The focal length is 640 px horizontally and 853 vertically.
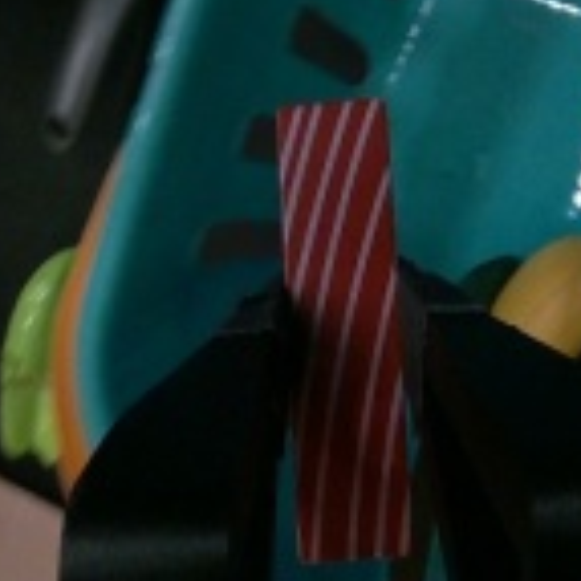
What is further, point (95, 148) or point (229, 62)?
point (95, 148)

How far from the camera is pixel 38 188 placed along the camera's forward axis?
0.327 meters

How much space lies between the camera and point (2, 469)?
0.361 meters

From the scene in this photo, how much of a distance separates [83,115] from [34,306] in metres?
0.073

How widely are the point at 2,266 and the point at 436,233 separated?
0.225m

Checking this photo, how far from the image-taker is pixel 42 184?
1.071 ft

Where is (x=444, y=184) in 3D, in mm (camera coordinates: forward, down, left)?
(268, -34, -66)

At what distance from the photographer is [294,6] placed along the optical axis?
0.211m

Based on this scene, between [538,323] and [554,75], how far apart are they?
0.079 meters

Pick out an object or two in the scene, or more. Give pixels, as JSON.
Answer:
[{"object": "salmon", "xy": [339, 318]}]

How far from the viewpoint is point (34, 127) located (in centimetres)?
32.3

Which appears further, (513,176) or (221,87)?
(513,176)

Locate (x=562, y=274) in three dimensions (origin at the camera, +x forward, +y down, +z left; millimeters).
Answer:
(226, -4, -98)

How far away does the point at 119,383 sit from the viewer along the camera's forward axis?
207 mm

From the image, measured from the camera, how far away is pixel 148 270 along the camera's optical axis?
0.203 metres

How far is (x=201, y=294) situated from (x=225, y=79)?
0.208 ft

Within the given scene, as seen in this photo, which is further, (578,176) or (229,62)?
(578,176)

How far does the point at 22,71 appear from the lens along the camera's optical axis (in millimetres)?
321
